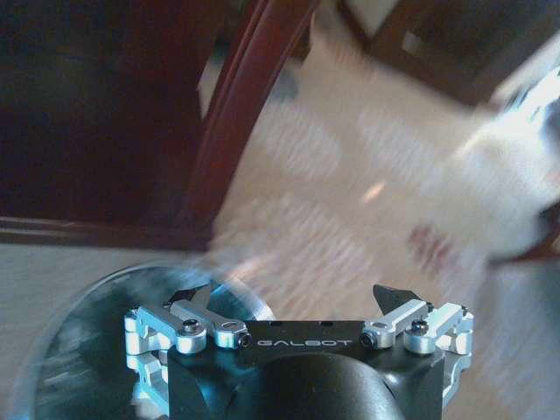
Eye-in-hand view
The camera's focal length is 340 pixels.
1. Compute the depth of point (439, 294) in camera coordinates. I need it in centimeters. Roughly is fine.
About 94 centimeters.
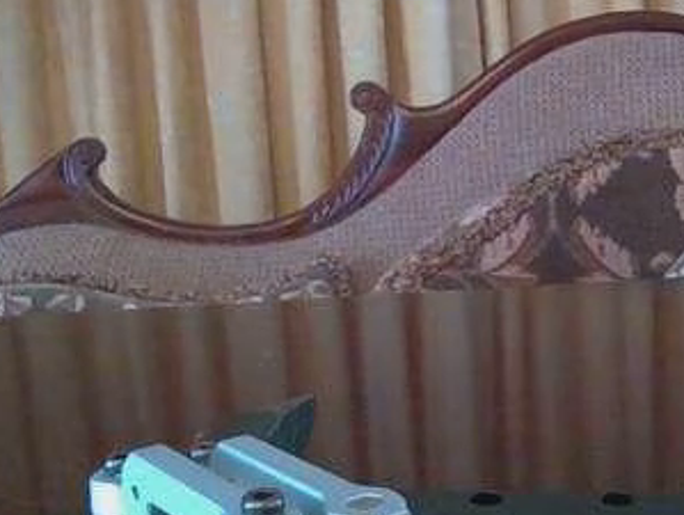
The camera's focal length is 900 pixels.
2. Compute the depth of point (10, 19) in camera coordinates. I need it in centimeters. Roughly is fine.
About 230 centimeters.
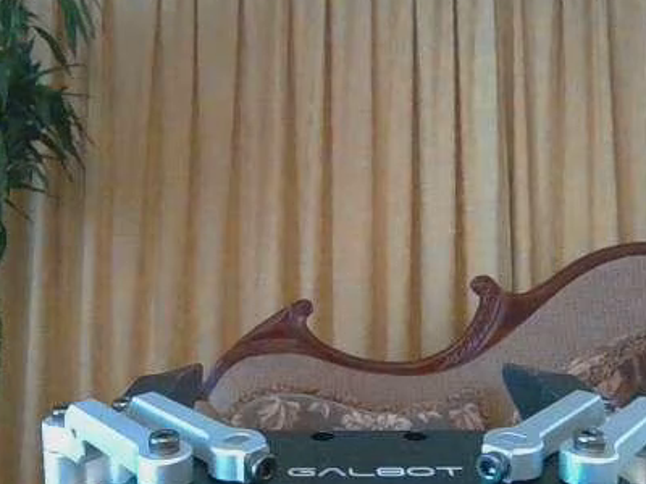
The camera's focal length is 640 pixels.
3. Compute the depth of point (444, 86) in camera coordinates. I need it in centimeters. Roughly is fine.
About 244 centimeters.
